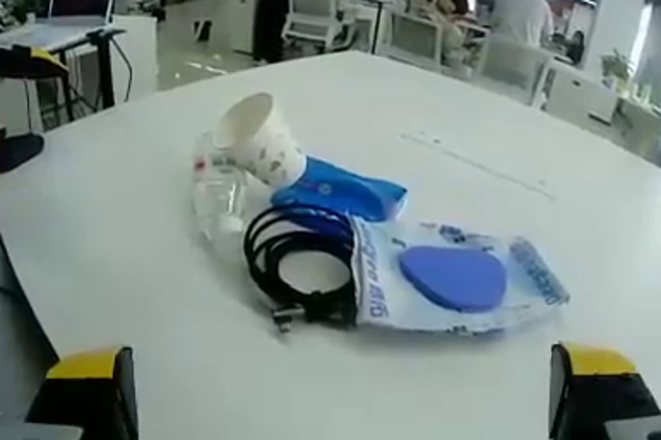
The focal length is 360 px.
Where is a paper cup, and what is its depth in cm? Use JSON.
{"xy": [252, 134], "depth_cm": 31.3}
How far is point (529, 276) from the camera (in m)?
0.32
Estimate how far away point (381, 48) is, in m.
2.64
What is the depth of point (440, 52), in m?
2.25
